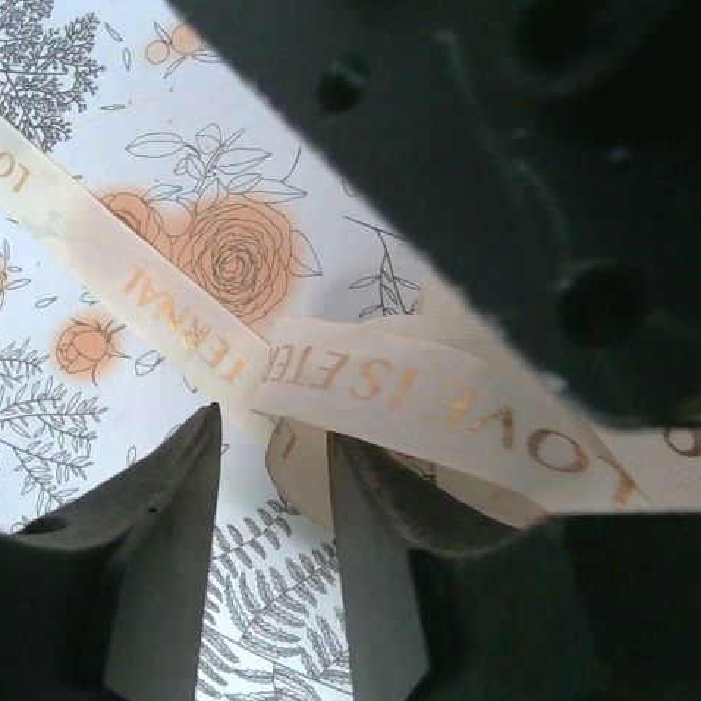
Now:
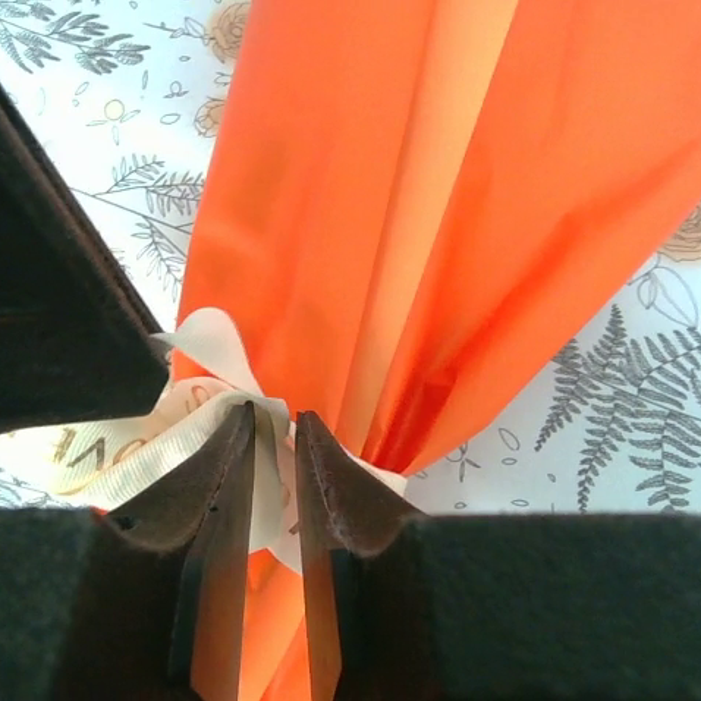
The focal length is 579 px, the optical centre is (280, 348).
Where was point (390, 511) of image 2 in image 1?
on the gripper
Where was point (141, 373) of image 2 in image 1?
moved
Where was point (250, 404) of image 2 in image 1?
moved
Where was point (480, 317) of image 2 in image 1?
out of view
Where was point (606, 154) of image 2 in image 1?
out of view
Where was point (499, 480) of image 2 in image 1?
out of view
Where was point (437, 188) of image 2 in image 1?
out of view
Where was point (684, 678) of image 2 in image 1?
on the gripper
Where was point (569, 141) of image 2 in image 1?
out of view
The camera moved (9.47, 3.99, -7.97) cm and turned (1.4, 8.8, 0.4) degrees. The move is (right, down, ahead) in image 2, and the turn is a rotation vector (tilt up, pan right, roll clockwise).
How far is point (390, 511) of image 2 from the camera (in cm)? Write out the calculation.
Match in image 1: it moves with the camera, so can't triangulate
Estimated depth ≈ 8.2 cm
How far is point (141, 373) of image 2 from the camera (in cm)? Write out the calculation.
Match in image 1: it moved, so can't triangulate
Estimated depth ≈ 10.9 cm
